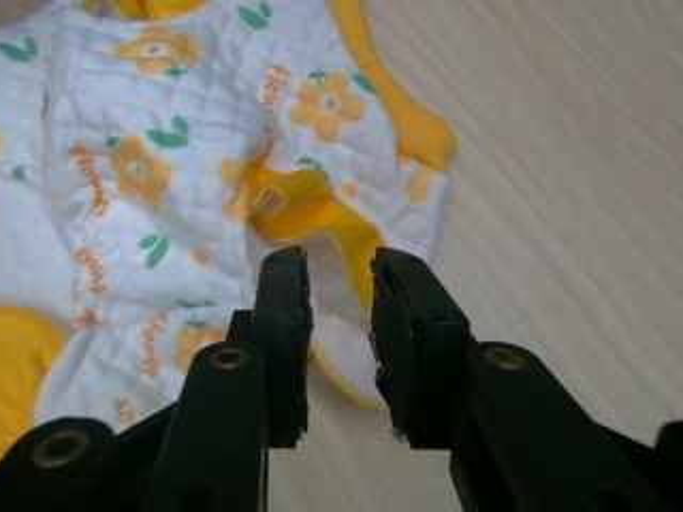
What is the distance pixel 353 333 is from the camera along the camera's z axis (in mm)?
187

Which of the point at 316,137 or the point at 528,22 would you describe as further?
the point at 528,22

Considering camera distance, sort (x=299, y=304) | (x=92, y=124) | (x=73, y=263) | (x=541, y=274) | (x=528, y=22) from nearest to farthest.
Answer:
(x=299, y=304) < (x=92, y=124) < (x=73, y=263) < (x=541, y=274) < (x=528, y=22)

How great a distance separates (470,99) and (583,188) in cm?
6.8

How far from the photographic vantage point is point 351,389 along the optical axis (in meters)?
0.181

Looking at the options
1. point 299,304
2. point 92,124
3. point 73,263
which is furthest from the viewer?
point 73,263

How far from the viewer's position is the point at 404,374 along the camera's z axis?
0.260 feet

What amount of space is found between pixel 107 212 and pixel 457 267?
148 mm

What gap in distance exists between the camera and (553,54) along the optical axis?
0.243m

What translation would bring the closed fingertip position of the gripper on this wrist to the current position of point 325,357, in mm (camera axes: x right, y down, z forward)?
(-5, 33, 68)

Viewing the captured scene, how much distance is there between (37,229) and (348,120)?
0.139 meters

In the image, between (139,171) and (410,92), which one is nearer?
(139,171)

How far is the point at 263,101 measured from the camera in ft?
0.632

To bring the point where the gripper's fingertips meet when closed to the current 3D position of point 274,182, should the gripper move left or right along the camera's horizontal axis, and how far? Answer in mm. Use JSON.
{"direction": "left", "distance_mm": 23}

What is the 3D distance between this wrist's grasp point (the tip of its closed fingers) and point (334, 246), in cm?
6.1

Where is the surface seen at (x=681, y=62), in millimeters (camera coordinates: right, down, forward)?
(174, -99, 255)

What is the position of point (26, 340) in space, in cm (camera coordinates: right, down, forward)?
(-11.7, 3.2, 16.2)

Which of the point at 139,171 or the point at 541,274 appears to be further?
the point at 541,274

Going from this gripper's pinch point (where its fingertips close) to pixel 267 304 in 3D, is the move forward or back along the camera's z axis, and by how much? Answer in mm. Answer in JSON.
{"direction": "back", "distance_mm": 34}

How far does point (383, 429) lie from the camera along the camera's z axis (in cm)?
19.1

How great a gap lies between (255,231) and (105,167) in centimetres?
6.0

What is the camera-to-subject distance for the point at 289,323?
73mm

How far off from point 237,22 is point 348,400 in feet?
0.538

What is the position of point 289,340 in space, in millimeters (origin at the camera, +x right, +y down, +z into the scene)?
(-8, 13, 74)

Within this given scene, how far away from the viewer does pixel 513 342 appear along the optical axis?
20.8 centimetres

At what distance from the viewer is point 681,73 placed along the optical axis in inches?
9.96

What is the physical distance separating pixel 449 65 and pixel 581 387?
0.160 meters
